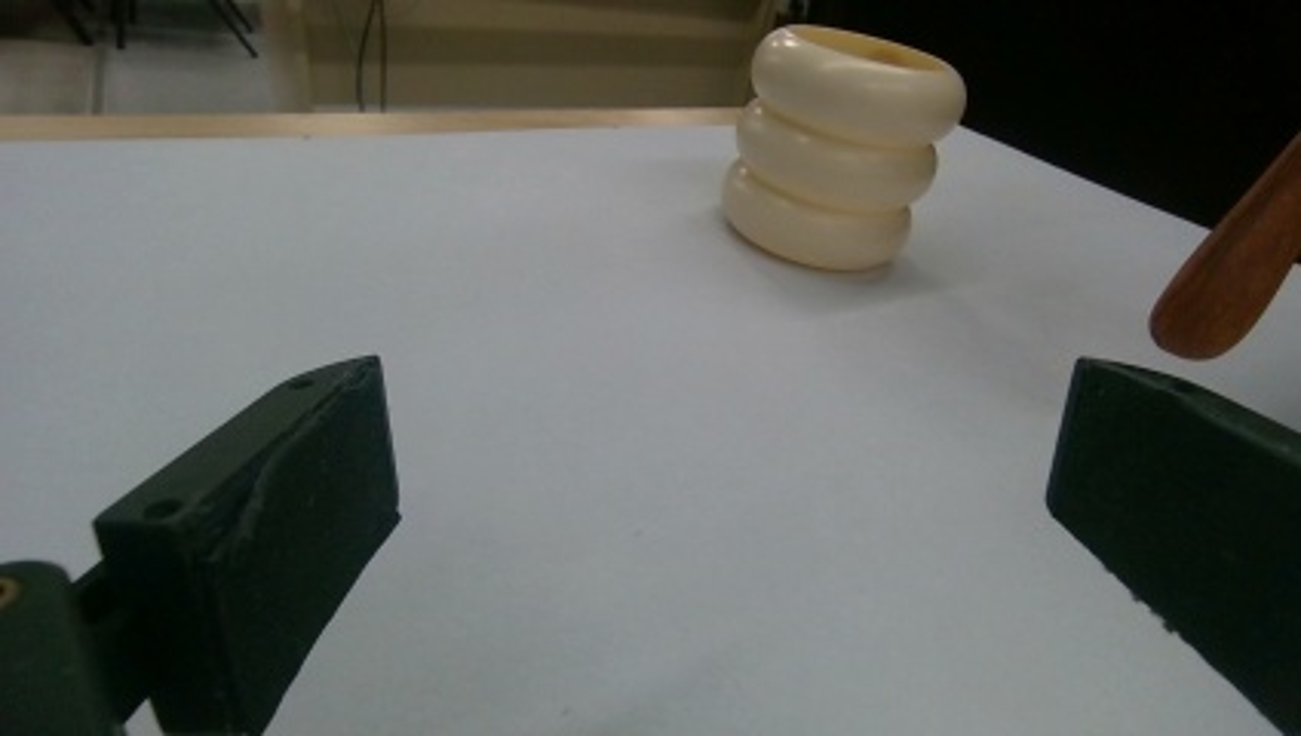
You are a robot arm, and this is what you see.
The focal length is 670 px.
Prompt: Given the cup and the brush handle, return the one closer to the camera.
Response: brush handle

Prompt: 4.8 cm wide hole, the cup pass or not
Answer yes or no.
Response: no

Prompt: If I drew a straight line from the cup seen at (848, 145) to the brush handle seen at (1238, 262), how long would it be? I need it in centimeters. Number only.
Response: 15.1

